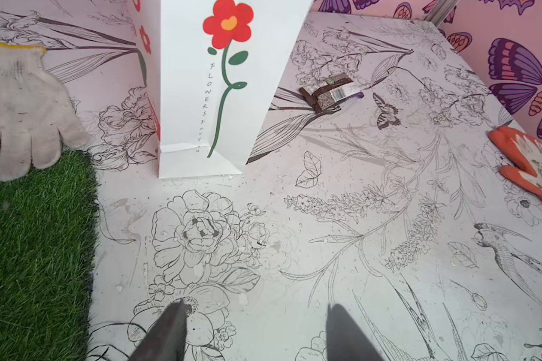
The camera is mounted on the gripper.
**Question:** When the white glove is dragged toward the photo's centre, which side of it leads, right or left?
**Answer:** right

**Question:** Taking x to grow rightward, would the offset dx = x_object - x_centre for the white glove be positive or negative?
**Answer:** negative

